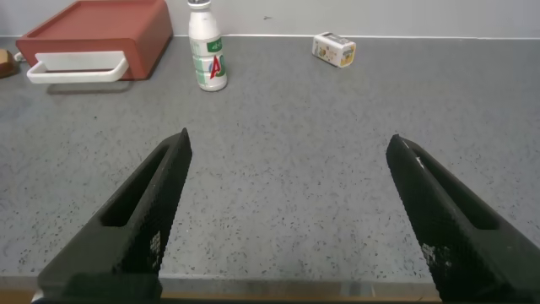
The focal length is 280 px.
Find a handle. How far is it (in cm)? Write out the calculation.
Pixel: (79, 62)
Edges: (29, 69), (128, 65)
Span in the image = sqrt((128 - 29)**2 + (69 - 65)**2) = 99 px
Real span ~ 15.6 cm
Depth = focal length * real span / span in the image = 280 * 15.6 / 99 = 44.1 cm
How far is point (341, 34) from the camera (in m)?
0.642
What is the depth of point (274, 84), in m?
0.490
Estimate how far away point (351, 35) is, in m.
0.642
